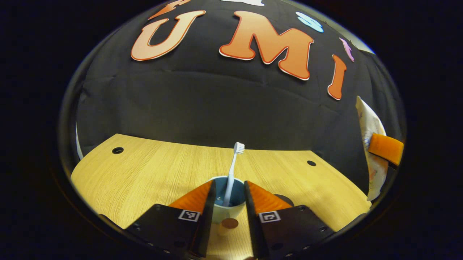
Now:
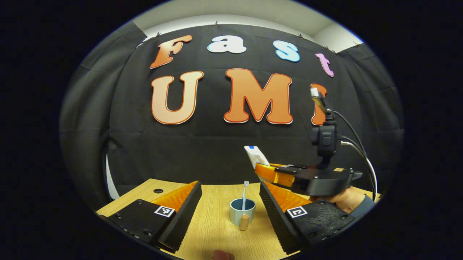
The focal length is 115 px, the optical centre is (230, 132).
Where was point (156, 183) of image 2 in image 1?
[119, 140]
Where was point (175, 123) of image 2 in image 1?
[153, 57]
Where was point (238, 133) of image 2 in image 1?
[236, 73]
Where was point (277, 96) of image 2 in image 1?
[295, 47]
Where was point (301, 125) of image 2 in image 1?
[316, 88]
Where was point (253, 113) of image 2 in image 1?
[262, 53]
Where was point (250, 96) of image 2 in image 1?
[261, 36]
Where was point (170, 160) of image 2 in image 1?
[139, 107]
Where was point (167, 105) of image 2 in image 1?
[149, 41]
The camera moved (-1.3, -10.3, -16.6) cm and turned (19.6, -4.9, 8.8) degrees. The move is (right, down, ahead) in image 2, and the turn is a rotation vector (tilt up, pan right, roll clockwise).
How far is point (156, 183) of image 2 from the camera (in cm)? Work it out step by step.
Match in image 1: (119, 140)
Lens distortion: too large to triangulate
Depth ~ 49.9 cm
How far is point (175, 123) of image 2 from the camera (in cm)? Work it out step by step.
Match in image 1: (153, 57)
Lens distortion: too large to triangulate
Depth ~ 52.9 cm
